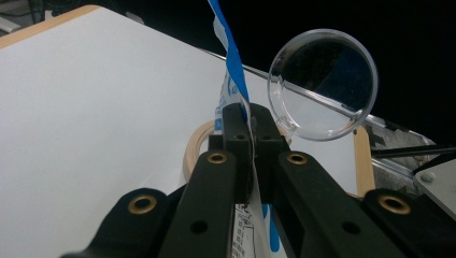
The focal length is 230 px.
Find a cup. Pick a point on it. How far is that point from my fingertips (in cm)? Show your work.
Where the fingertips would meet: pixel (238, 118), depth ≈ 10.8 cm
Cup: pixel (324, 87), depth ≈ 17.9 cm
Ahead = object depth - fingertip depth = 17.9 - 10.8 = 7.1 cm
Right of the fingertips ≈ 7.0 cm
Down from the fingertips ≈ -2.7 cm
Distance = √(ahead² + right² + down²) = √(7.1² + 7.0² + (-2.7)²) = 10.3 cm
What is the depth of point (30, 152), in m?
0.229
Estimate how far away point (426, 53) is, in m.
0.903
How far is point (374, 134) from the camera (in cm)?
154.2
